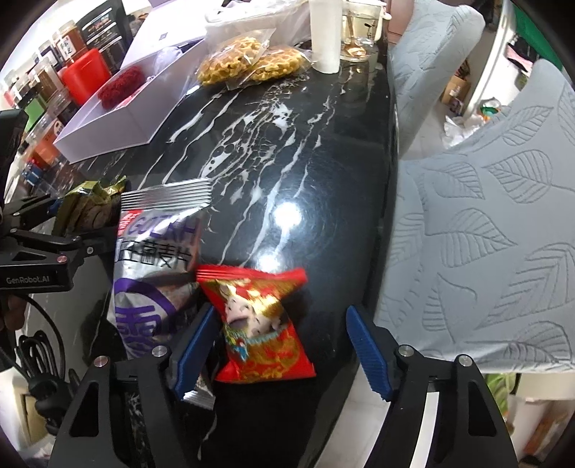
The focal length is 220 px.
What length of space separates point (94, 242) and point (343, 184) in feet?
0.598

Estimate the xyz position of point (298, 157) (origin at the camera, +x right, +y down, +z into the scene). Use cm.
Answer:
(1.2, -7.0, 16.6)

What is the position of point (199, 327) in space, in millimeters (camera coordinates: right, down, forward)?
(-36, 35, 86)

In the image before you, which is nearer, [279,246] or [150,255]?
[150,255]

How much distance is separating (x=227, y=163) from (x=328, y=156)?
8.3cm

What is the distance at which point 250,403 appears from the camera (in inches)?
4.16

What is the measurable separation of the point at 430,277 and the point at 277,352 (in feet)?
0.982

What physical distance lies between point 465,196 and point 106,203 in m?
0.448

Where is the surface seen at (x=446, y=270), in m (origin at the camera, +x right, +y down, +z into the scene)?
(0.240, 0.036, 0.260)

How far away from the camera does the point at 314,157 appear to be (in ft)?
0.543

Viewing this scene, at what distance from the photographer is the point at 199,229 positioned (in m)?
0.095

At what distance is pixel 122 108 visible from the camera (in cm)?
14.8

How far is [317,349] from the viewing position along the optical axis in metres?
0.116

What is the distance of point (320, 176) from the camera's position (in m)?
0.158

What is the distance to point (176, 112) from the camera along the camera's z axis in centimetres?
21.6

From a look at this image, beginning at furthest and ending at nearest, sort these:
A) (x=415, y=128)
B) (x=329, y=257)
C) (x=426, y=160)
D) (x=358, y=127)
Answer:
(x=415, y=128) → (x=426, y=160) → (x=358, y=127) → (x=329, y=257)

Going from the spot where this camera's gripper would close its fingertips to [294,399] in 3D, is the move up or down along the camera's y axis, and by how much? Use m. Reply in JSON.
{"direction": "down", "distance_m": 0.052}

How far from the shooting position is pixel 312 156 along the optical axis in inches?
6.53

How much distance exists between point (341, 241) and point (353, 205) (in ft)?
0.098

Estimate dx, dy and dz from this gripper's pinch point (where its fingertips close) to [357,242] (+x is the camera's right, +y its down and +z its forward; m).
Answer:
(0.047, -0.039, 0.009)

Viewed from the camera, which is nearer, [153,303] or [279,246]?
[153,303]

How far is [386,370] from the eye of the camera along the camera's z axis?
0.205 ft

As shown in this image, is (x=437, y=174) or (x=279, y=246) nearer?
(x=279, y=246)

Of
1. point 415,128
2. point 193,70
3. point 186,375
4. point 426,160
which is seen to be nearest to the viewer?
point 186,375

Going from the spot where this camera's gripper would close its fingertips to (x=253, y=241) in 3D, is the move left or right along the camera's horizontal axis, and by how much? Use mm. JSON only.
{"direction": "left", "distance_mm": 20}

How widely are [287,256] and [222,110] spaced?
18.2 centimetres

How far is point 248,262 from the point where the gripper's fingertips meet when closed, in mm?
36
